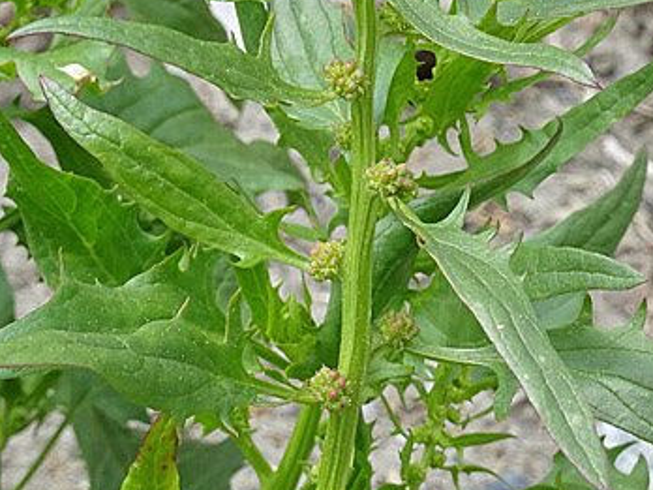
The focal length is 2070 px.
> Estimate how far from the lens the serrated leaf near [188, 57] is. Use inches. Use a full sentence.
The distance between the lens and the serrated leaf near [188, 57] is 14.1 inches.
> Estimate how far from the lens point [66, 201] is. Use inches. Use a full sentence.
The distance between the lens and point [66, 201] is 15.9 inches.
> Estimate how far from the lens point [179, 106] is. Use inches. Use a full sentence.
The distance between the lens and point [179, 106] is 19.2 inches.
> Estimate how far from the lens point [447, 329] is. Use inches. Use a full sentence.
The distance between the lens and point [447, 329] is 16.0 inches.
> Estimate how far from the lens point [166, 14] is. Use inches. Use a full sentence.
The distance between the lens and point [166, 14] is 19.0 inches.
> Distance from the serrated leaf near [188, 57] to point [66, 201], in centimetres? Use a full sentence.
The direct distance between point [66, 201] and the serrated leaf near [188, 57] works out to 5.9 centimetres.
